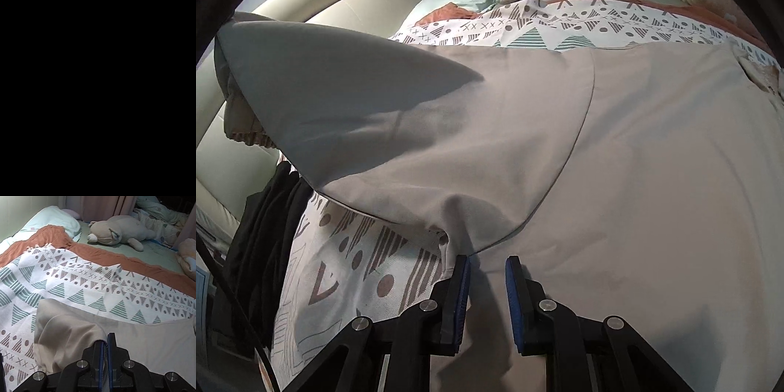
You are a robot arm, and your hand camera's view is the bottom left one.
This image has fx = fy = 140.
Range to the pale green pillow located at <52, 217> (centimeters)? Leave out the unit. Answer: 82.9
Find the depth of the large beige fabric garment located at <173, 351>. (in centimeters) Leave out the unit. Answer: 37.8
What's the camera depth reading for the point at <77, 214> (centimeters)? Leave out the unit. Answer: 115.6
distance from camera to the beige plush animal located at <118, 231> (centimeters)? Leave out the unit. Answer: 83.2
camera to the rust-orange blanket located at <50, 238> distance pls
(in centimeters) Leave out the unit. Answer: 67.6
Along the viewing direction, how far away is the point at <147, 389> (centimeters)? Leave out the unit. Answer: 5.3
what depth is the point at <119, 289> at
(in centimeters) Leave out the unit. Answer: 53.9
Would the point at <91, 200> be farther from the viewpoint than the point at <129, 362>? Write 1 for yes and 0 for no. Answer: 1
